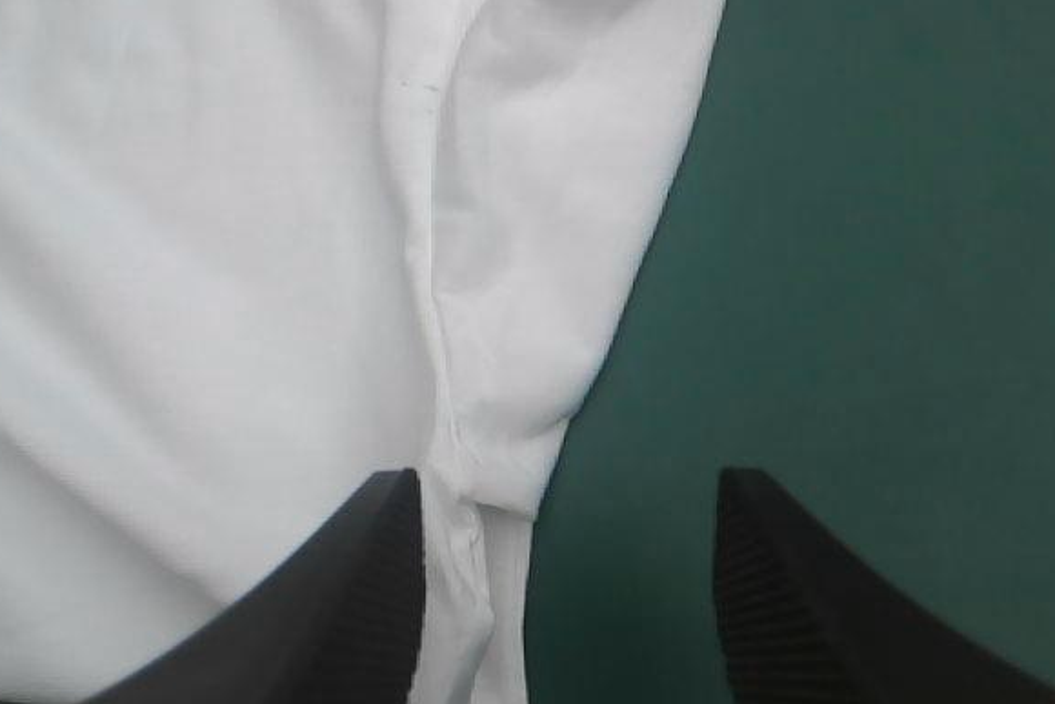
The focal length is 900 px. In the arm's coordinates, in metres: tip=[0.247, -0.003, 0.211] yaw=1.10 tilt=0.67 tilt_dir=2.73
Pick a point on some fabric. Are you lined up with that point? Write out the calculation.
Fabric: pixel (322, 166)
Going straight down, the gripper lands at: (574, 558)
Gap right in the picture ≈ -0.082 m
Gap up in the picture ≈ 0.117 m
Picture right, in the arm's axes = (cos(yaw), sin(yaw)) = (cos(1.10), sin(1.10)) = (0.454, 0.891)
Picture up, in the arm's axes = (-sin(yaw), cos(yaw)) = (-0.891, 0.454)
Move = gap right × picture right + gap up × picture up = -0.082 × (0.454, 0.891) + 0.117 × (-0.891, 0.454) = (-0.141, -0.020) m
Goal = tip + move = (0.247, -0.003) + (-0.141, -0.020) = (0.106, -0.023) m
Length of the move = √((-0.141)² + (-0.020)²) = 0.142 m
Lined up (within 0.02 m)? 0.142 ≥ 0.02, so no
